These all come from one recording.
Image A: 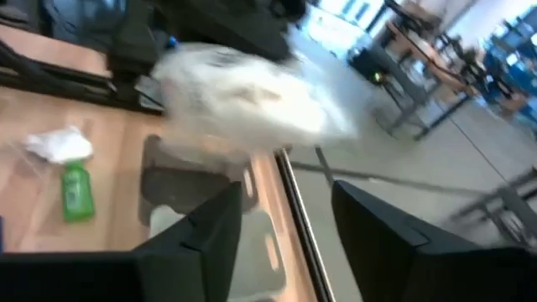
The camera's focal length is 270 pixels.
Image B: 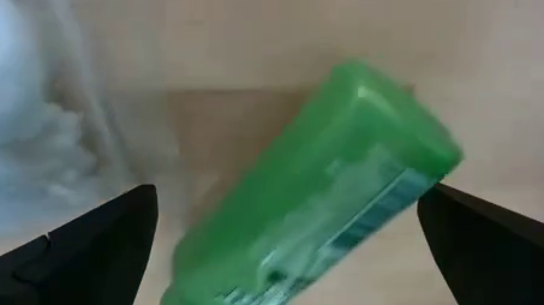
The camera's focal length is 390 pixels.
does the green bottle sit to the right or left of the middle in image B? right
